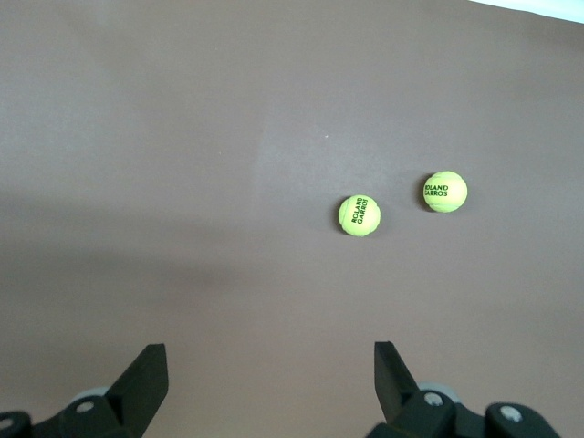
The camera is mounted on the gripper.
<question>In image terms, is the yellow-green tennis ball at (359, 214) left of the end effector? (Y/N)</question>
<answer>N</answer>
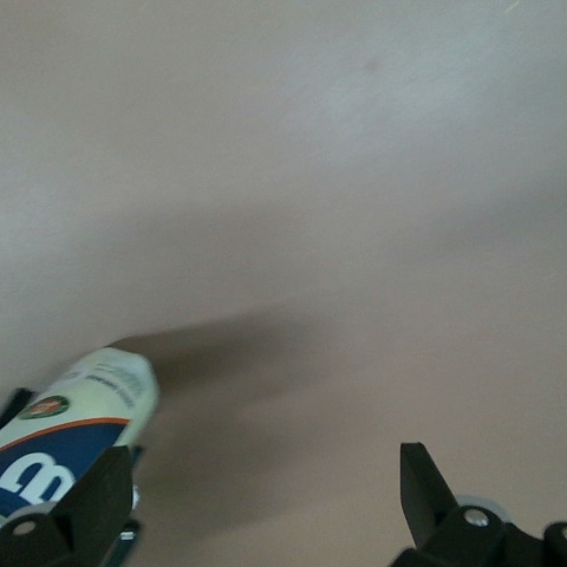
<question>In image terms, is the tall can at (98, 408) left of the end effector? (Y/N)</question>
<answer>Y</answer>
